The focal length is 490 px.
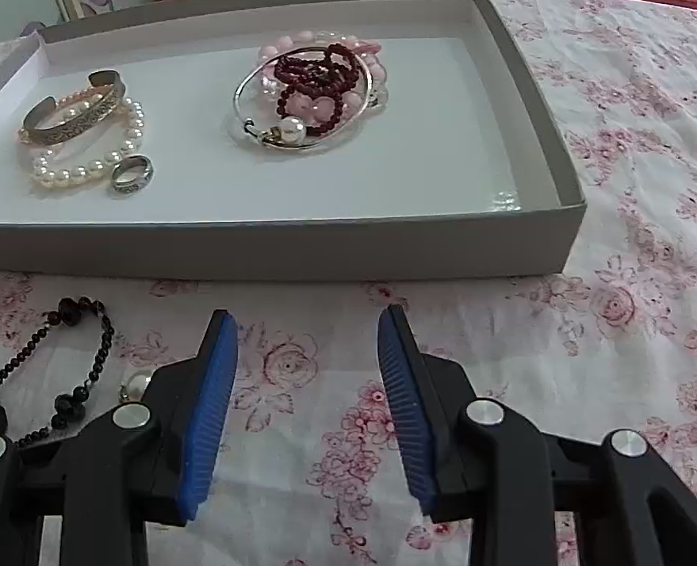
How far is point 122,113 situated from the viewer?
0.247 metres

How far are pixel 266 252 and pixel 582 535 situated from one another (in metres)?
0.123

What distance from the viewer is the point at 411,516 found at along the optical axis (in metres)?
0.126

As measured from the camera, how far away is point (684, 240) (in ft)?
0.553

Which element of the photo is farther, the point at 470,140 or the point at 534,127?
the point at 470,140

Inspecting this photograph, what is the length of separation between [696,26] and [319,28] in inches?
12.12

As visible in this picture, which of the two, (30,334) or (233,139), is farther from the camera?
(233,139)

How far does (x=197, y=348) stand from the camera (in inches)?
6.39

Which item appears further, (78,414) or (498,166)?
(498,166)

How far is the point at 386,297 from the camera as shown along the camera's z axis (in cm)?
16.9

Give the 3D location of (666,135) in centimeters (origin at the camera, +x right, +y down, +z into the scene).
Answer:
(16.6, -6.7, 20.6)

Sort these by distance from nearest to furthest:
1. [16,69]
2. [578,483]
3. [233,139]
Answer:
[578,483]
[233,139]
[16,69]

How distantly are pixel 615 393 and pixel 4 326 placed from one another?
231 millimetres

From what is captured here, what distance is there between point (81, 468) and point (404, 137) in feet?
0.627

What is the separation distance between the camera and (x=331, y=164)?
210 millimetres

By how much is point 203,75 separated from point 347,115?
0.109m

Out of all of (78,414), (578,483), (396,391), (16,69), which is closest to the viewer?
(578,483)

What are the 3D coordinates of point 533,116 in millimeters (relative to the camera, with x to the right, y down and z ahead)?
(78, -66, 184)

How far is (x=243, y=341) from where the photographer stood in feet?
0.536

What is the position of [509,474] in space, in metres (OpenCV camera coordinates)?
(0.025, 0.031, 0.070)

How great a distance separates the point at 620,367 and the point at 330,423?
0.314 ft

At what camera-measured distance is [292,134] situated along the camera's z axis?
21.0cm

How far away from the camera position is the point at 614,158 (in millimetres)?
200
